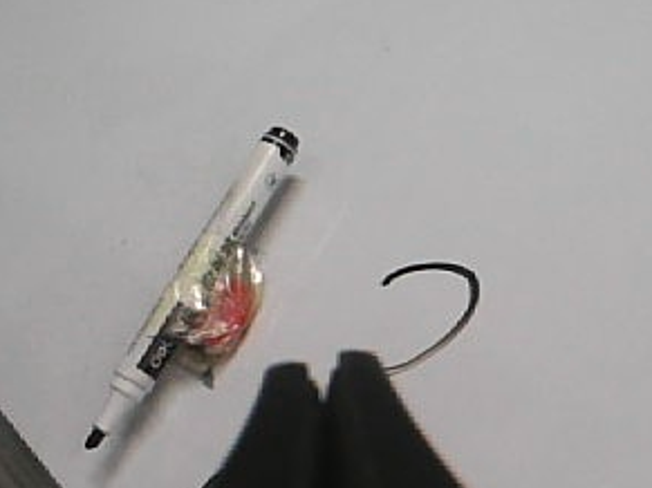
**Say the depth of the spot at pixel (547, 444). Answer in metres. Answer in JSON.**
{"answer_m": 0.319}

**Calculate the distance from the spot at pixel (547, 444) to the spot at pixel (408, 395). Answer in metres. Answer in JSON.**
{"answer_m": 0.052}

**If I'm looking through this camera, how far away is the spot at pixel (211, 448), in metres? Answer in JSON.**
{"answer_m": 0.387}

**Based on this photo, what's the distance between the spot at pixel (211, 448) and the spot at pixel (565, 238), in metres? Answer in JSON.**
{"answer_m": 0.141}

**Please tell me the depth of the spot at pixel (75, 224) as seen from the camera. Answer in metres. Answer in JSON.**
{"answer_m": 0.512}

